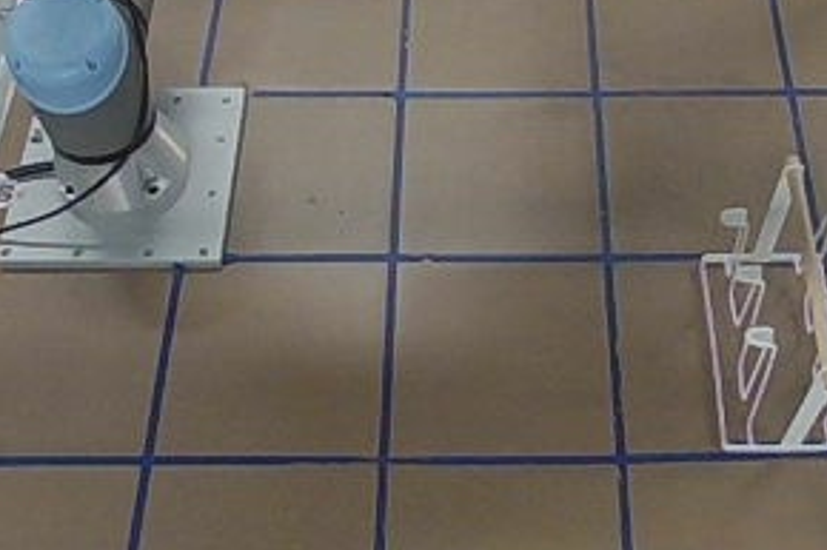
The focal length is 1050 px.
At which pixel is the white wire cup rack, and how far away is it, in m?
(782, 363), 1.111 m
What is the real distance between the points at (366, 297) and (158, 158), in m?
0.279
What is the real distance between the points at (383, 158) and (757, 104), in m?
0.460
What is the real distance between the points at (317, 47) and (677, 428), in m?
0.669
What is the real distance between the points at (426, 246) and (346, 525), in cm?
33.0
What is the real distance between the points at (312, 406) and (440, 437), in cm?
13.9
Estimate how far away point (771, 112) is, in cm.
127.6
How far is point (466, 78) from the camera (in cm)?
130.8
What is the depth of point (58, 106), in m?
1.046
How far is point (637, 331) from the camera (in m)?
1.131
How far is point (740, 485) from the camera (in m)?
1.044
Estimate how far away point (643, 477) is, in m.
1.052
